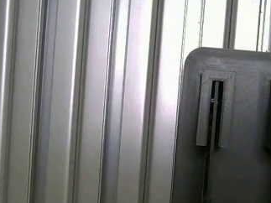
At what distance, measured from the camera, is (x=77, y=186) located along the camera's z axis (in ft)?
0.603

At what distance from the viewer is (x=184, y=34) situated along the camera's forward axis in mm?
180

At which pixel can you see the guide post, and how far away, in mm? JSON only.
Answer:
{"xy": [214, 105], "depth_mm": 147}

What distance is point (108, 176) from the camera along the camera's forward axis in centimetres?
18.3

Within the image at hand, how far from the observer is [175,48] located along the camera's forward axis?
0.590ft

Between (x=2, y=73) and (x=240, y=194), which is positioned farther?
(x=2, y=73)

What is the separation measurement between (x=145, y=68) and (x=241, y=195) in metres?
0.085

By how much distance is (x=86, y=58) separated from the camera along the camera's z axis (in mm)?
188

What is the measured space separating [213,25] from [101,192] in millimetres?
110

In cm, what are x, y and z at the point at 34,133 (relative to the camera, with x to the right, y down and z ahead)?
(-5.6, 1.8, 18.9)

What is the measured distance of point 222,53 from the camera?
169mm

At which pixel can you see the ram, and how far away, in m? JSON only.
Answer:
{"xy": [207, 171], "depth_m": 0.155}

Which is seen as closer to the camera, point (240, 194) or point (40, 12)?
point (240, 194)

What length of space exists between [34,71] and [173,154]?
0.089 metres

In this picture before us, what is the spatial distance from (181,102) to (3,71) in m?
0.101

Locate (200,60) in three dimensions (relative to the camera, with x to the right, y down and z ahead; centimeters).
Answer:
(3.4, -2.1, 17.0)

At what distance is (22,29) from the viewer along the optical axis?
0.637ft

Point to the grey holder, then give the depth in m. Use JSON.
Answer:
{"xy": [243, 194], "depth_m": 0.161}

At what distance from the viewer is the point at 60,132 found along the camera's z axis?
18.7cm
